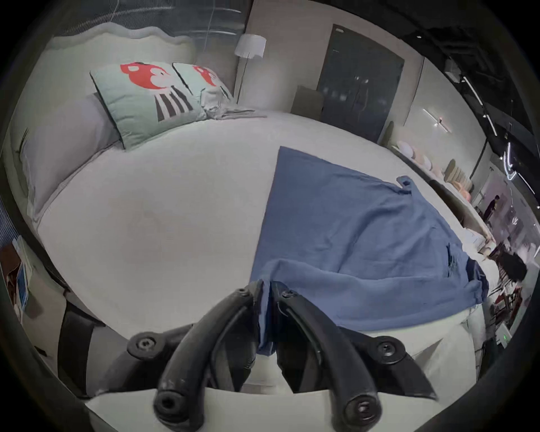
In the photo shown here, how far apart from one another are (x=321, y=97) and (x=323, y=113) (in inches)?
32.47

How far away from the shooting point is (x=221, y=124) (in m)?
0.534

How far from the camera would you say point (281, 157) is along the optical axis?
362 millimetres

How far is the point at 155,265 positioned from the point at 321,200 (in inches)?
9.99

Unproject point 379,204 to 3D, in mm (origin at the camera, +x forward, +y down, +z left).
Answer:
(293, -25, -236)

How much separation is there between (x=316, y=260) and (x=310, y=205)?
0.327 feet

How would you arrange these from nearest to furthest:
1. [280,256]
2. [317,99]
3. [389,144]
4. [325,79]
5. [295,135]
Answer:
1. [280,256]
2. [295,135]
3. [317,99]
4. [325,79]
5. [389,144]

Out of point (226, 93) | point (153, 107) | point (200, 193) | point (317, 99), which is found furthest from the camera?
point (317, 99)

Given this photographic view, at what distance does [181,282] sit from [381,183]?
48.8 cm

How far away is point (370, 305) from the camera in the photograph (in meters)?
0.129

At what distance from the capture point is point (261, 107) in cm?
232.5

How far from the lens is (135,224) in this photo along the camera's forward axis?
154mm

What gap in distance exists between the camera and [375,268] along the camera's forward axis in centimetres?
17.1

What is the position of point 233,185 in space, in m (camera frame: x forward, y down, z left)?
(0.249, -0.048, 0.059)

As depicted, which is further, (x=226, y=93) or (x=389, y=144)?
(x=389, y=144)

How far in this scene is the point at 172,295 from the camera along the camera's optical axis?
0.114m

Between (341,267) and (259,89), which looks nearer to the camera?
(341,267)

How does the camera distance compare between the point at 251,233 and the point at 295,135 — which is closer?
the point at 251,233

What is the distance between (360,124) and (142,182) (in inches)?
128.11

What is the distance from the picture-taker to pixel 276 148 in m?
0.410

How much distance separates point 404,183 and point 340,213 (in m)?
0.462

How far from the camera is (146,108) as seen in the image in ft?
1.010

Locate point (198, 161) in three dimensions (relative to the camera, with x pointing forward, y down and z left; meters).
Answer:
(0.290, -0.109, 0.144)
